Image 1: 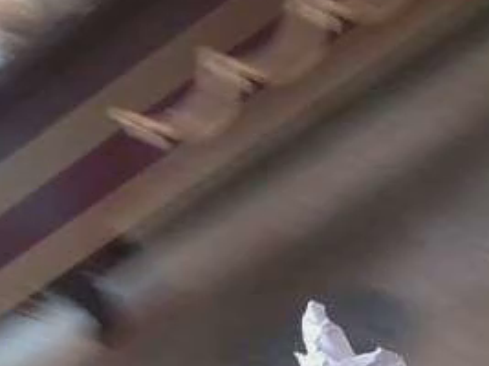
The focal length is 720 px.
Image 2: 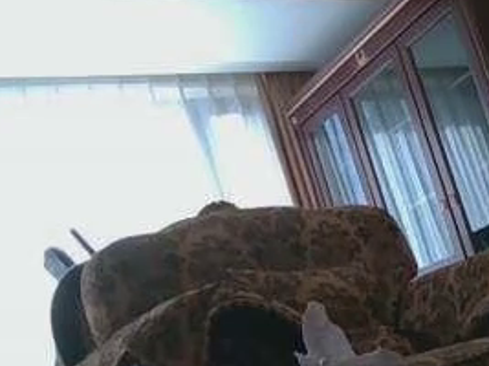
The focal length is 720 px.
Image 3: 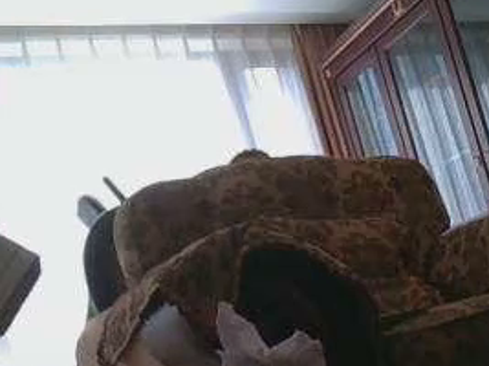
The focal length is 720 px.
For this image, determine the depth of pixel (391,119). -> approximately 378.5 centimeters
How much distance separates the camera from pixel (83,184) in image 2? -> approximately 388.7 centimeters
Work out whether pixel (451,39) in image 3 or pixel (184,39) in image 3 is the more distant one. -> pixel (184,39) in image 3
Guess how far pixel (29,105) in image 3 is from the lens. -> approximately 380.9 centimeters
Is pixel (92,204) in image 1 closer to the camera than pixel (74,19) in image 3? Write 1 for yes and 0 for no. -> 1
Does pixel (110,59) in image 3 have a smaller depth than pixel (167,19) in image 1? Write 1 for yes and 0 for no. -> 0
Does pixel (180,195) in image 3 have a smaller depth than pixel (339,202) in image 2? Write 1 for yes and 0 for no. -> 1
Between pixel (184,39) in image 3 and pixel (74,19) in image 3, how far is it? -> approximately 60.6 centimeters
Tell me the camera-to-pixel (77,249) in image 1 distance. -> approximately 79.2 centimeters
